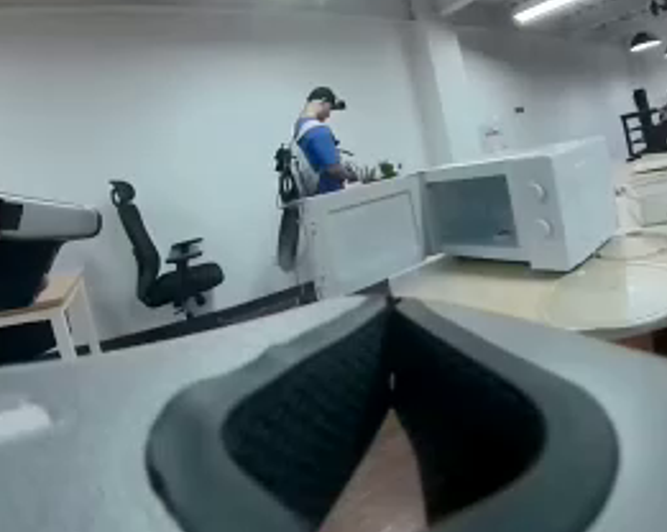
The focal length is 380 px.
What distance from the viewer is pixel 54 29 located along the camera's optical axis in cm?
213.2

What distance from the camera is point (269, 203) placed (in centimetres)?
311.0

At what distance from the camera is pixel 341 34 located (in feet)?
10.08

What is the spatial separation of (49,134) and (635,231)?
318.9cm

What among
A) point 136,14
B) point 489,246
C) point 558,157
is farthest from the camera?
point 136,14

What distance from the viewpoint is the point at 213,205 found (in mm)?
2926

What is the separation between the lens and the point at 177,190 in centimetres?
278.7

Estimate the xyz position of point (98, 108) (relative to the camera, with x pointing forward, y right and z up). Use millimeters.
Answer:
(2420, -1710, 971)

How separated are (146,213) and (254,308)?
1086 millimetres

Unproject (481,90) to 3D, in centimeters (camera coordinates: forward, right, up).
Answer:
(384.5, 169.9, 192.4)

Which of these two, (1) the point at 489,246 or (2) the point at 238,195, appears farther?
(2) the point at 238,195

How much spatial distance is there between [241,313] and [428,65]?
286.4 centimetres

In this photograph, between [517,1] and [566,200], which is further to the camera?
[517,1]

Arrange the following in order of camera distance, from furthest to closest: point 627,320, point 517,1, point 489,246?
point 517,1 → point 489,246 → point 627,320

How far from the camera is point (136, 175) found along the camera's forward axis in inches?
103.92

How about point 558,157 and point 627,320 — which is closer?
point 627,320

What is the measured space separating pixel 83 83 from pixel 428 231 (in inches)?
105.73

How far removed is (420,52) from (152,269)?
10.212ft

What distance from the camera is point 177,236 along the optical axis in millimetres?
2855

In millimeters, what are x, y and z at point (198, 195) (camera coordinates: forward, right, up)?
(2861, -1022, 479)

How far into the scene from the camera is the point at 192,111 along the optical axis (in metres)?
2.71

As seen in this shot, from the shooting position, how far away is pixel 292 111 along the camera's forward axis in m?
3.04

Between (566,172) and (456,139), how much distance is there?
325.6 cm
